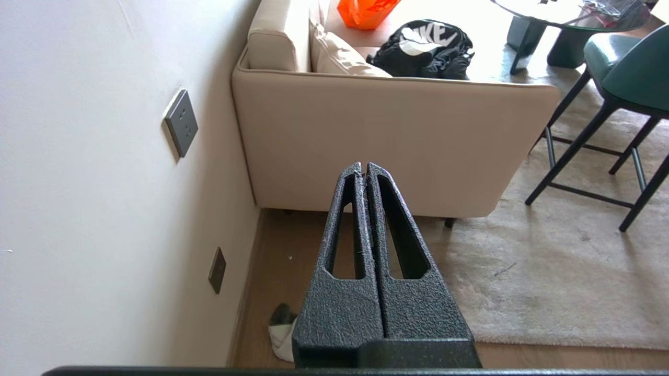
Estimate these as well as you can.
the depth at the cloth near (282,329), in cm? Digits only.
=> 106.5
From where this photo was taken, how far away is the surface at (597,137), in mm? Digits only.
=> 1826
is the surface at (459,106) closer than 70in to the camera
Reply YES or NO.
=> YES
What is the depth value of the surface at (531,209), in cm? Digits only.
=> 146.1
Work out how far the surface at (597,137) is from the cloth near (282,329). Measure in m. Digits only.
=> 1.906
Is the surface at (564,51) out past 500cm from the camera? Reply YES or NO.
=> NO
